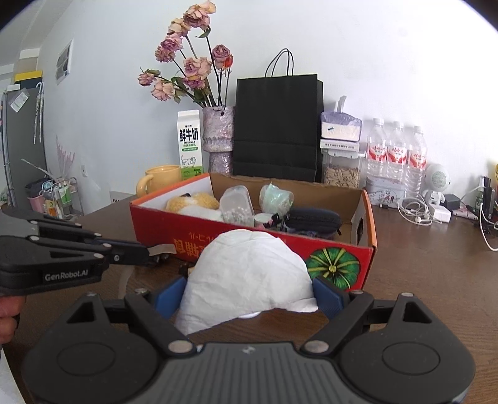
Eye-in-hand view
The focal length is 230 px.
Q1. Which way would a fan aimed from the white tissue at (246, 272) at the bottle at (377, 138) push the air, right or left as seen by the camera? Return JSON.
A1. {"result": "right"}

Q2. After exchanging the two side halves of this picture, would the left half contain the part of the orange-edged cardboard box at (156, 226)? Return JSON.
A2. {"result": "no"}

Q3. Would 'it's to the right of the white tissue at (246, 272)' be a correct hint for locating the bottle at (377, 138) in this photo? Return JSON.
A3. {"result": "yes"}

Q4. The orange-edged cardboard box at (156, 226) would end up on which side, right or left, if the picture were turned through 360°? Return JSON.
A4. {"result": "left"}

